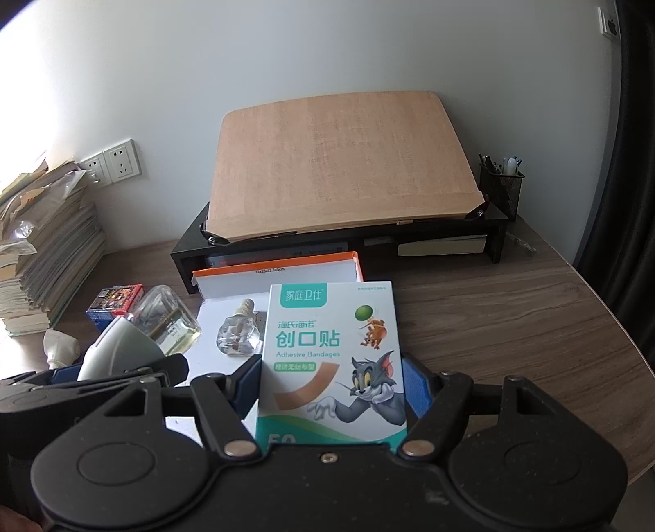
The surface at x=229, y=178 sits 41.8 cm from the camera.
Of the surface at x=282, y=279 and the surface at x=139, y=257, the camera is closer to the surface at x=282, y=279.
In camera coordinates, the surface at x=227, y=210 has a depth of 40.0 cm.
In this image, the depth of the surface at x=545, y=256 is roughly 41.6 cm.
